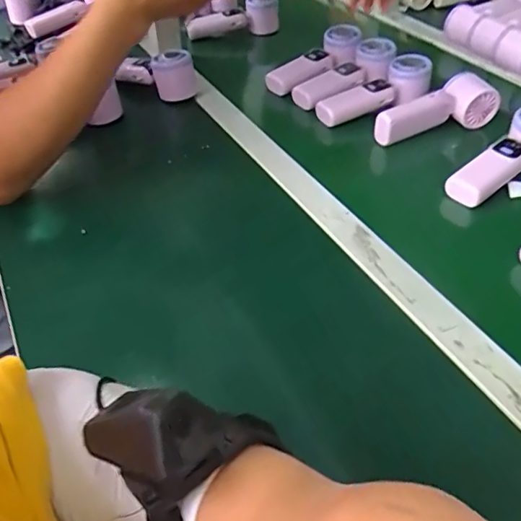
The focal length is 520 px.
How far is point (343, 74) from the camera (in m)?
0.710
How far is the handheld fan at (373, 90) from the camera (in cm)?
69.1
